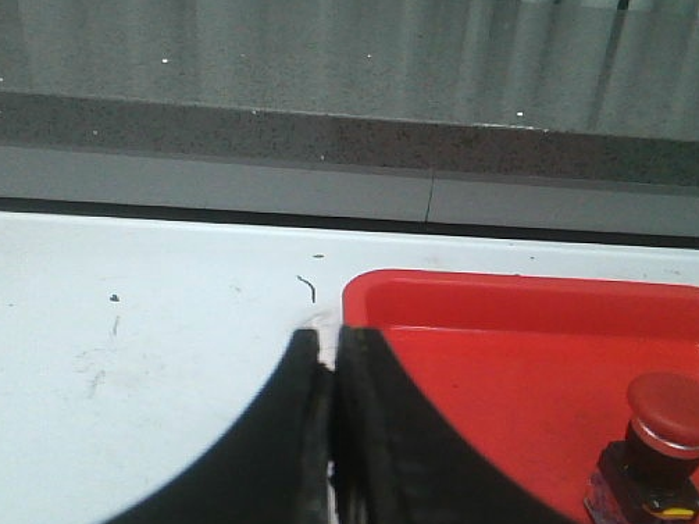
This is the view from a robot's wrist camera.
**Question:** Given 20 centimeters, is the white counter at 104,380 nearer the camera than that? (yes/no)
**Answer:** no

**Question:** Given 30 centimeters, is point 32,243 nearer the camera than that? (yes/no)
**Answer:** no

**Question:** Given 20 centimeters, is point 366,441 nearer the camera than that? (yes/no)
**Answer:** yes

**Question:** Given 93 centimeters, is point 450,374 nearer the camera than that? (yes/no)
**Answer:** yes

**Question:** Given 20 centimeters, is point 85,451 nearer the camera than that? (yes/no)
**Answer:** no

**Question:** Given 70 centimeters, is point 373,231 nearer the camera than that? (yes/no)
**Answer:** yes

